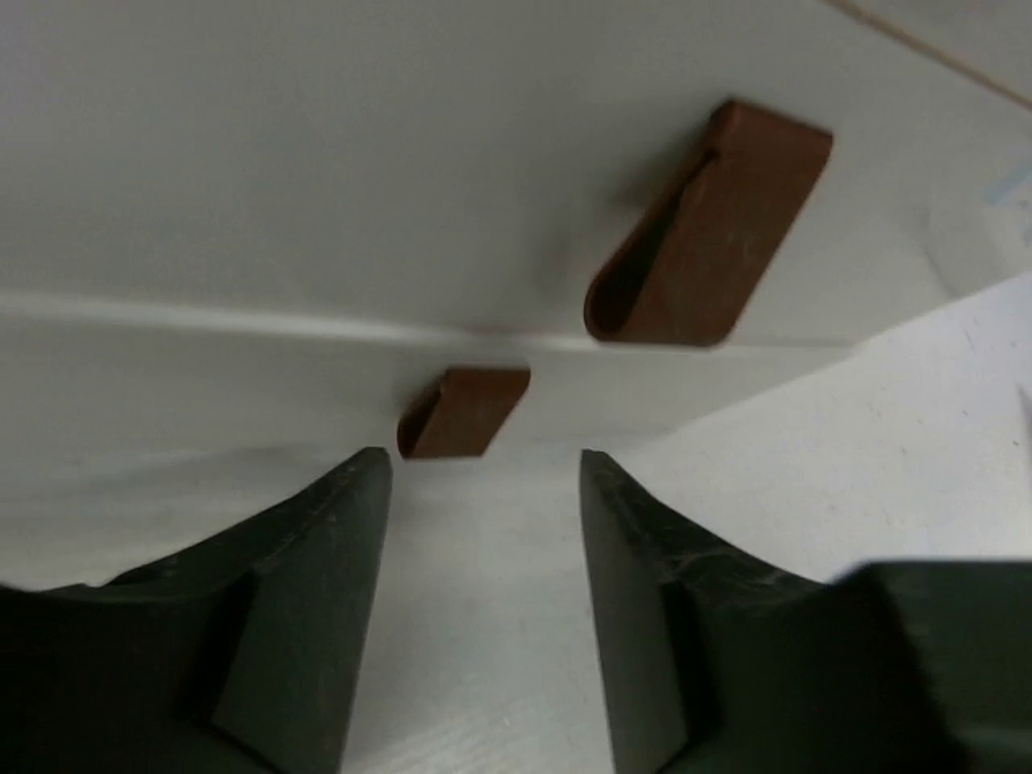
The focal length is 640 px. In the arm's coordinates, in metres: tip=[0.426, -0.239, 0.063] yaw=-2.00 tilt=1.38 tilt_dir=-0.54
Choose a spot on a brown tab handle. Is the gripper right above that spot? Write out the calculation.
Brown tab handle: at (679, 282)
Where the gripper would land: (481, 464)
Offset right in the picture: about -0.009 m (as if seen from straight overhead; perspective puts the point's pixel right of the landing spot)
Offset up in the picture: about 0.000 m
Picture right, in the arm's axes = (cos(yaw), sin(yaw)) = (cos(-2.00), sin(-2.00)) = (-0.416, -0.909)
Picture up, in the arm's axes = (-sin(yaw), cos(yaw)) = (0.909, -0.416)
Move = offset right * picture right + offset up * picture up = -0.009 * (-0.416, -0.909) + 0.000 * (0.909, -0.416) = (0.004, 0.008) m
Target = tip + move = (0.426, -0.239) + (0.004, 0.008) = (0.430, -0.231) m
Distance to move = sqrt(0.004^2 + 0.008^2) = 0.009 m
Lined up (within 0.02 m)? 0.009 < 0.02, so yes
